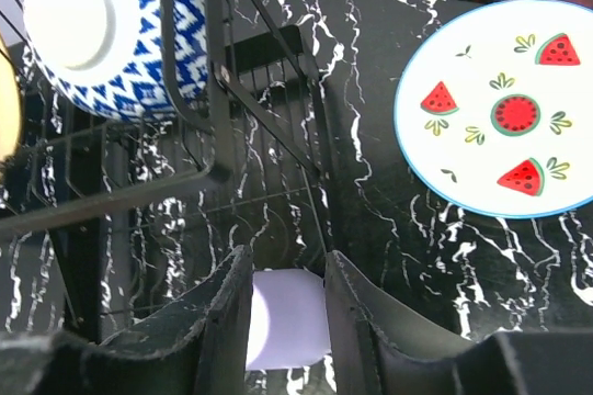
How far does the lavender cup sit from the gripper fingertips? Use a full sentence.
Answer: The distance separating the lavender cup from the fingertips is 15.0 cm.
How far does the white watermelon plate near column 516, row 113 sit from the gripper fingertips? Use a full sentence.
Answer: The distance separating the white watermelon plate from the fingertips is 32.6 cm.
